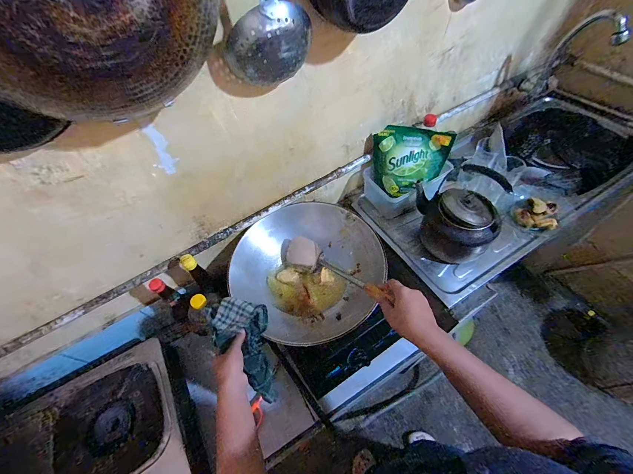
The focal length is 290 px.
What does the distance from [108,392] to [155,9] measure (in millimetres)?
783

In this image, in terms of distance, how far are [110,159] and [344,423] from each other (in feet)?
4.10

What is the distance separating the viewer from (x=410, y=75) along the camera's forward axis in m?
0.75

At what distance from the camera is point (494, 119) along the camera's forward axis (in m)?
1.10

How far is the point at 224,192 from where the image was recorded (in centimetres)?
69.8

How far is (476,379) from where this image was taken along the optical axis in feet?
1.34

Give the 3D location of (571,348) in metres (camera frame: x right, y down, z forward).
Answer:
(1.217, 0.532, 1.394)

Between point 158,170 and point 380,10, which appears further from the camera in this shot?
point 158,170

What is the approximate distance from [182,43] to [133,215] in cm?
38.9

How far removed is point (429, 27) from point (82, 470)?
124.8 cm

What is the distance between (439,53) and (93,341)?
3.916ft

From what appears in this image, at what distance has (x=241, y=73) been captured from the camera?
49.0 cm

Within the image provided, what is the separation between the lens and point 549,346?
140.7 centimetres

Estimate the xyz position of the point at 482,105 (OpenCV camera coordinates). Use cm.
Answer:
(58.5, -46.4, 102.7)

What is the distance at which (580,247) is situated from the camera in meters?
1.41

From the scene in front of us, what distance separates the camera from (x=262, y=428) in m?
0.75

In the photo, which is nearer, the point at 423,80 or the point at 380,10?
the point at 380,10

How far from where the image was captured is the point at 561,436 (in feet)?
1.20

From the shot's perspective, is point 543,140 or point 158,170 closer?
point 158,170

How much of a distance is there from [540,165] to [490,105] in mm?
285

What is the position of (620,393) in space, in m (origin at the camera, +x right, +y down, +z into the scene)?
(1.330, 0.686, 1.277)

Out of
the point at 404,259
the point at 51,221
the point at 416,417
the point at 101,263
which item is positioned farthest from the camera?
the point at 416,417

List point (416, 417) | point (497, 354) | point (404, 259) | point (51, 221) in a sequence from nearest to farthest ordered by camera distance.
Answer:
point (51, 221) < point (404, 259) < point (416, 417) < point (497, 354)
